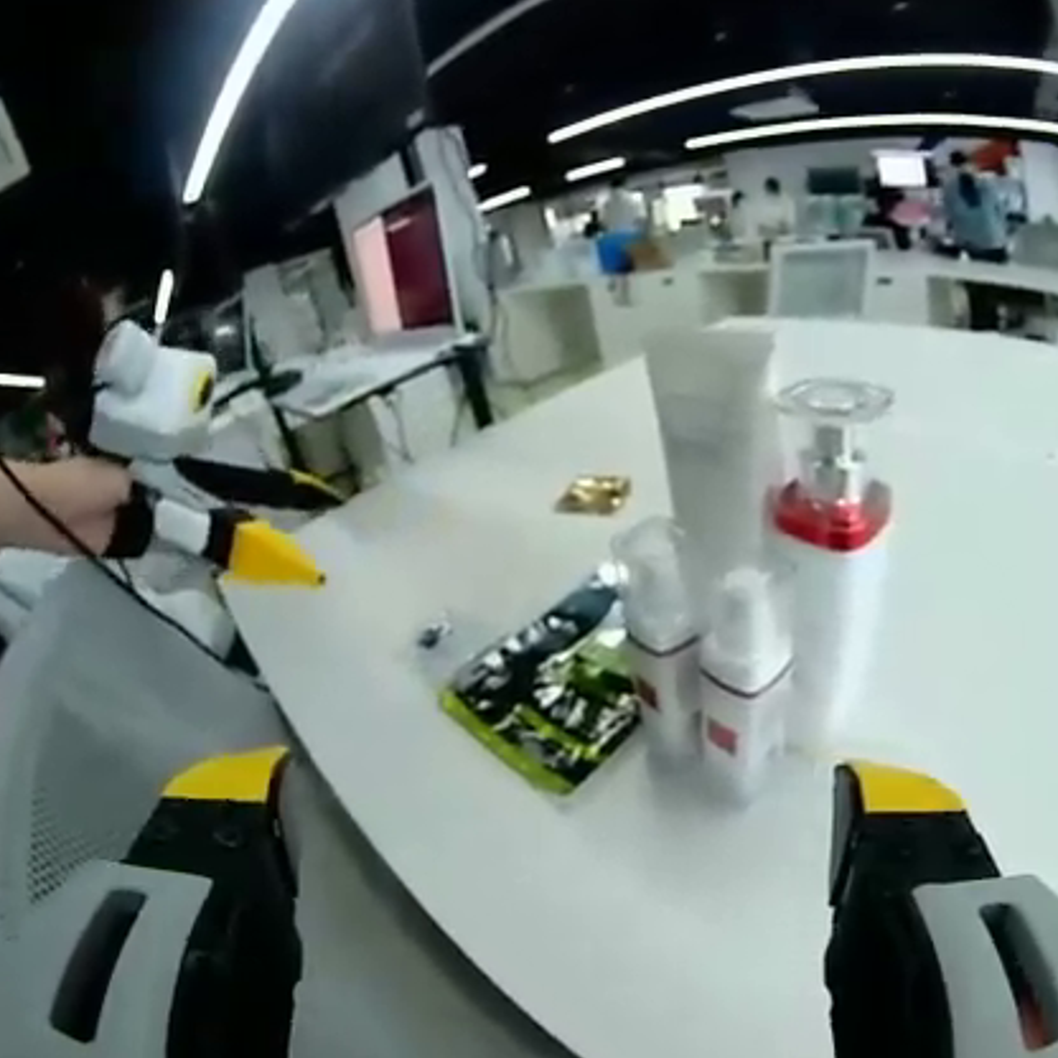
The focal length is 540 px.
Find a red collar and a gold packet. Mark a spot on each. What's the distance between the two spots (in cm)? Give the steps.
Red collar: at (830, 520), depth ≈ 15.9 cm
Gold packet: at (591, 494), depth ≈ 50.6 cm
Gap across the image ≈ 5.3 cm
Depth gap = 50.6 − 15.9 = 34.7 cm
Total distance = √(gap across the image² + depth gap²) = √(5.3² + 34.7²) = 35.1 cm
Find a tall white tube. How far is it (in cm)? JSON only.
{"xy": [713, 456], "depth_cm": 18.9}
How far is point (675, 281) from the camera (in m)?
2.477
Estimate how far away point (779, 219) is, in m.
3.979
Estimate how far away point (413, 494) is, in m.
0.614
